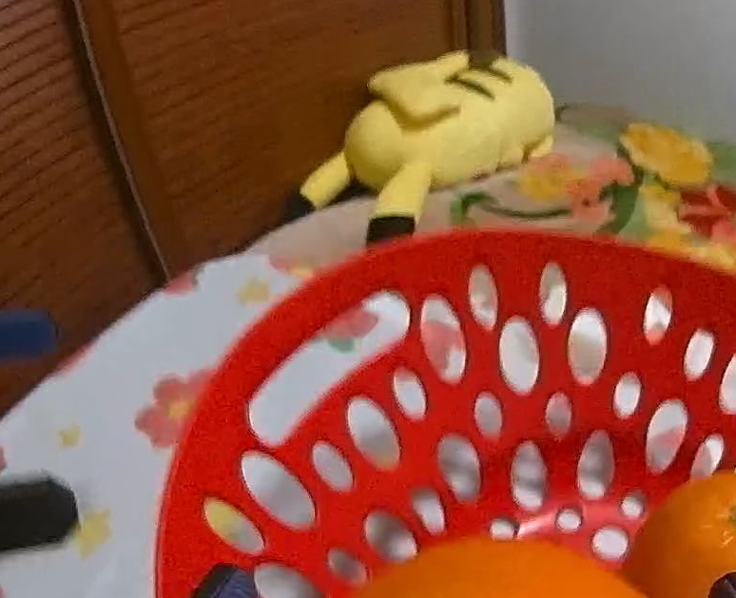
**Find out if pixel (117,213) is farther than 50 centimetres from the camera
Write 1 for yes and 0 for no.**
1

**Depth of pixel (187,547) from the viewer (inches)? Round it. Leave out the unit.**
5

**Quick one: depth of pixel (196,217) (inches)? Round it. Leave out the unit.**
33

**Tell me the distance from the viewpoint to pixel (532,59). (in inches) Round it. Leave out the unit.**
80

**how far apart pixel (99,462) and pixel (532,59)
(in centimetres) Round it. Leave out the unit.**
213

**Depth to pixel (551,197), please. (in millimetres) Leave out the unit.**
937

